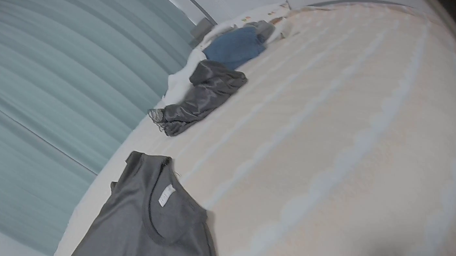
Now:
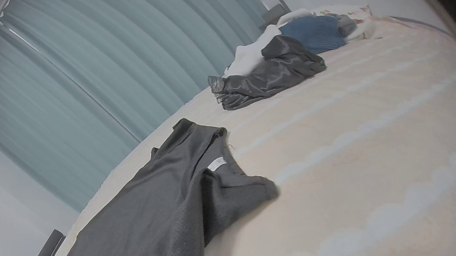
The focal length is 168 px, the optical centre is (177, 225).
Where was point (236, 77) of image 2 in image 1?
[172, 106]
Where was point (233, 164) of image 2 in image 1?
[181, 190]
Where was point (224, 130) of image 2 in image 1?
[169, 158]
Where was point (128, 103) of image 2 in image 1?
[78, 138]
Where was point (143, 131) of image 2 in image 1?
[98, 163]
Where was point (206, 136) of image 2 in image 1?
[156, 166]
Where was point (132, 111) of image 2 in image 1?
[84, 146]
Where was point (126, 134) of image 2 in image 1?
[82, 169]
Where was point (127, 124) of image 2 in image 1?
[81, 159]
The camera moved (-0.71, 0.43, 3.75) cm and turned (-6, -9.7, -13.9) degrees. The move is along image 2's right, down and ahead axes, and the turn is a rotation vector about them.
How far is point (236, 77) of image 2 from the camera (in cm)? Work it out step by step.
In image 1: (172, 106)
Lens distortion: too large to triangulate
Depth ≈ 24.9 cm
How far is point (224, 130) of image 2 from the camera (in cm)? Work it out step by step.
In image 1: (169, 158)
Lens distortion: too large to triangulate
Depth ≈ 23.7 cm
